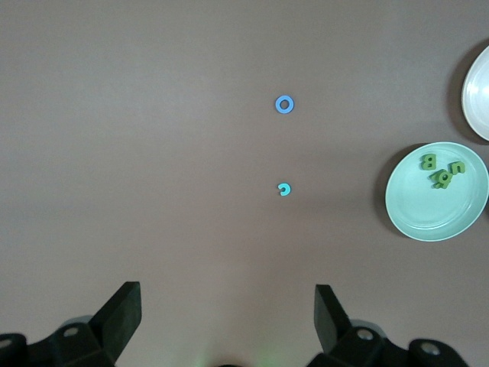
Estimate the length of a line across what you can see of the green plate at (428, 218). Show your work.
Physical size ~ 19.7 cm
Edges: (437, 142), (437, 241)
Size in the image = 241 - 142 = 99 px
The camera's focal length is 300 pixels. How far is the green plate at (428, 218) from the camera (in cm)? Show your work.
Depth = focal length * physical size / size in the image = 300 * 19.7 / 99 = 59.7 cm
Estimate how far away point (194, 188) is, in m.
0.594
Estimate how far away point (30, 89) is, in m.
0.556
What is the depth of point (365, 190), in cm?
59.2
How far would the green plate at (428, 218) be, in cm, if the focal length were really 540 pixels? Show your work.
Depth = focal length * physical size / size in the image = 540 * 19.7 / 99 = 107.5 cm
